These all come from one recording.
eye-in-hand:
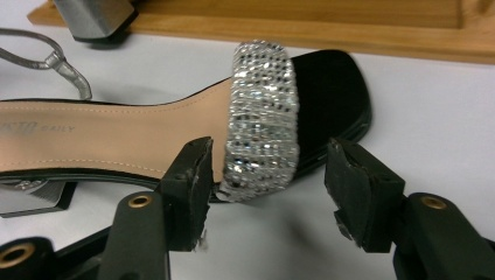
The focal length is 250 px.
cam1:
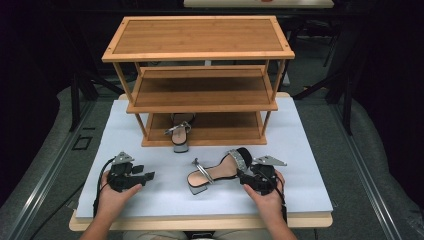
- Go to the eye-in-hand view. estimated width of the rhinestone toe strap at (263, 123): 2.9 centimetres.
